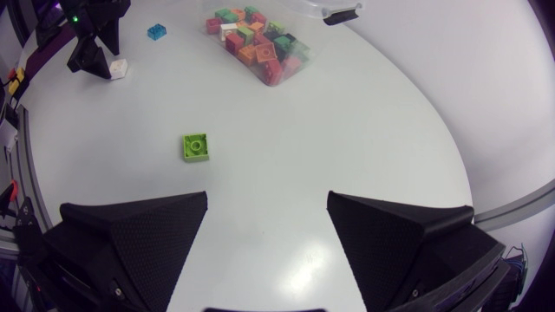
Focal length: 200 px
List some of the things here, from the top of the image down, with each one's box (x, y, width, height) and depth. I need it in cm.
clear plastic container: [198, 0, 167, 86]; 24.4 cm
lime green toy brick: [245, 6, 13, 17]; 23.1 cm
red toy brick: [250, 12, 17, 14]; 23.0 cm
lime green toy brick: [221, 13, 17, 10]; 26.8 cm
red toy brick: [206, 17, 16, 17]; 31.4 cm
lime green toy brick: [266, 21, 19, 13]; 22.4 cm
orange toy brick: [248, 22, 16, 12]; 24.8 cm
blue toy brick: [147, 23, 19, 18]; 31.8 cm
lime green toy brick: [237, 27, 18, 19]; 27.5 cm
red toy brick: [225, 33, 20, 22]; 31.4 cm
orange toy brick: [253, 34, 18, 12]; 26.4 cm
lime green toy brick: [273, 36, 18, 16]; 23.9 cm
orange toy brick: [255, 42, 22, 20]; 27.7 cm
orange toy brick: [238, 44, 19, 22]; 31.4 cm
red toy brick: [282, 56, 20, 23]; 28.7 cm
red toy brick: [264, 59, 19, 27]; 29.6 cm
lime green toy brick: [183, 133, 26, 29]; 25.0 cm

